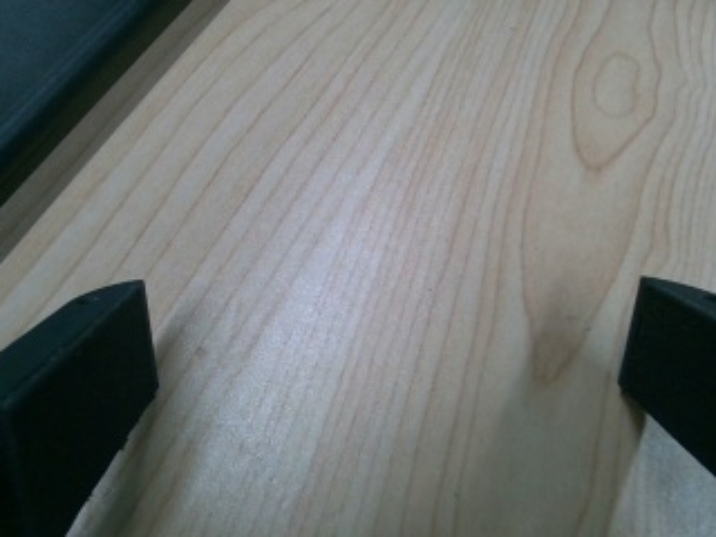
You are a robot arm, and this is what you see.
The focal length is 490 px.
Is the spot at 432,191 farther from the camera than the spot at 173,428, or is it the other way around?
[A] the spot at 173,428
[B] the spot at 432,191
B
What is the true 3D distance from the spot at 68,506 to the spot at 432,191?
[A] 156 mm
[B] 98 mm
B
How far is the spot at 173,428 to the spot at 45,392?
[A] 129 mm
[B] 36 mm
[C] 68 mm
B
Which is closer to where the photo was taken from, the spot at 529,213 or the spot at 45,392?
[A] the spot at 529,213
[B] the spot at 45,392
B
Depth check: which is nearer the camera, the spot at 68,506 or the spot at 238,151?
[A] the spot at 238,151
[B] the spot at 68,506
B
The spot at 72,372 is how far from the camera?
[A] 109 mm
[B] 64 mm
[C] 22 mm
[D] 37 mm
B
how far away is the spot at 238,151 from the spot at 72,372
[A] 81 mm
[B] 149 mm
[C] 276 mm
A
